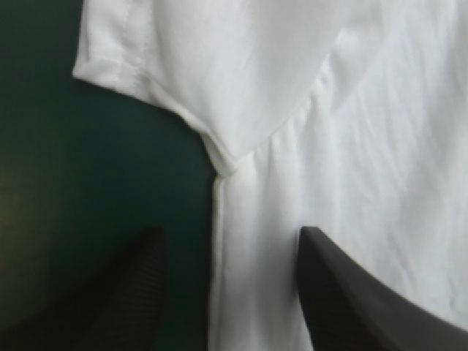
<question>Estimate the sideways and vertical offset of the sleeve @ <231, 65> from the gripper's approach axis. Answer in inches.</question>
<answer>It's 0.1 inches left and 2.3 inches up in the gripper's frame.</answer>
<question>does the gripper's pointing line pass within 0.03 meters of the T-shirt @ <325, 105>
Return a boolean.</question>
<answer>false</answer>
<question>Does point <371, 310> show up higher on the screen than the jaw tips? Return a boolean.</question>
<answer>False.</answer>
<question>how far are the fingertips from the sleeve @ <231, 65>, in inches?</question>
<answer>The gap is 2.5 inches.</answer>
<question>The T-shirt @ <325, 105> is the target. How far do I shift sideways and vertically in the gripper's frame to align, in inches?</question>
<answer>Go 1.3 inches right and 1.7 inches up.</answer>
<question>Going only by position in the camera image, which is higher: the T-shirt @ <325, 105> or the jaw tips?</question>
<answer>The T-shirt @ <325, 105> is higher in the camera image.</answer>
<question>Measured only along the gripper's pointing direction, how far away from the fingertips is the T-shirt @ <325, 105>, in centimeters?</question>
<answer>The T-shirt @ <325, 105>: 3.0 centimeters.</answer>
